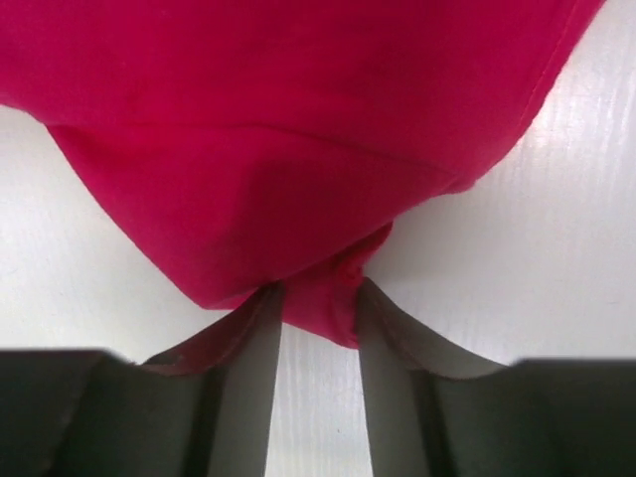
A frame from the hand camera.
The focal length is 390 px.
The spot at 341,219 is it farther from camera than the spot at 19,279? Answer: nope
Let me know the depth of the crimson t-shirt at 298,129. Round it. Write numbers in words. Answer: twelve centimetres
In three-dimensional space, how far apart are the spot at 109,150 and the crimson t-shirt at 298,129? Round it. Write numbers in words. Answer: seven centimetres
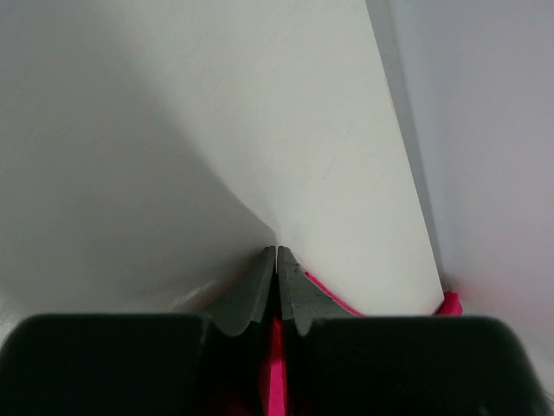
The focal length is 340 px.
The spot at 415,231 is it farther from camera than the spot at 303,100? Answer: yep
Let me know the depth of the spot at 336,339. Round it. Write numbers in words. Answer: three centimetres
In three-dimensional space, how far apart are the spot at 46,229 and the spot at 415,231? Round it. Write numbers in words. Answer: twenty-six centimetres
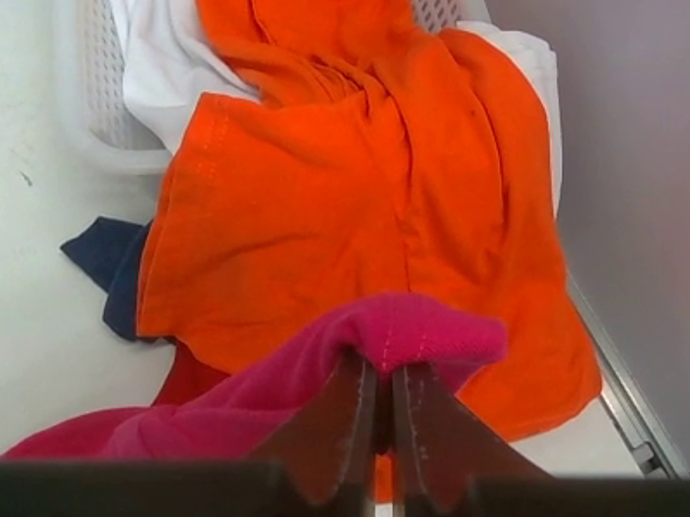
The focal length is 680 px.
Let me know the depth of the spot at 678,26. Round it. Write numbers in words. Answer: thirty-seven centimetres
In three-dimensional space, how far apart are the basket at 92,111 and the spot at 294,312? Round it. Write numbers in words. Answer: sixteen centimetres
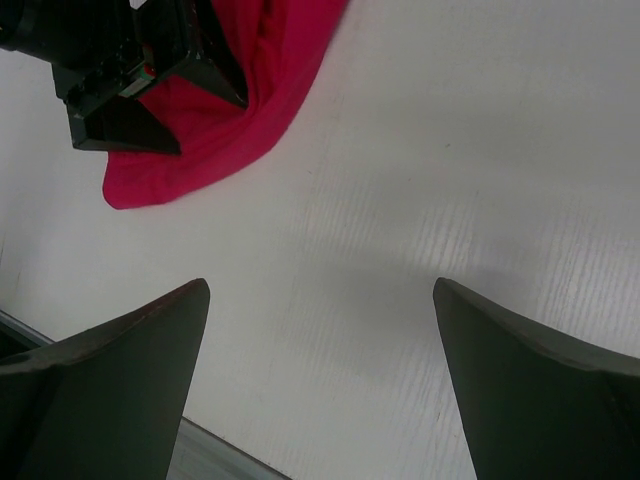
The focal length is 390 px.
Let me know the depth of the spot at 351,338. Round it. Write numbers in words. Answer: twenty-seven centimetres
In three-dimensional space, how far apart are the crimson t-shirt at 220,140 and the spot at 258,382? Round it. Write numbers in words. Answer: nineteen centimetres
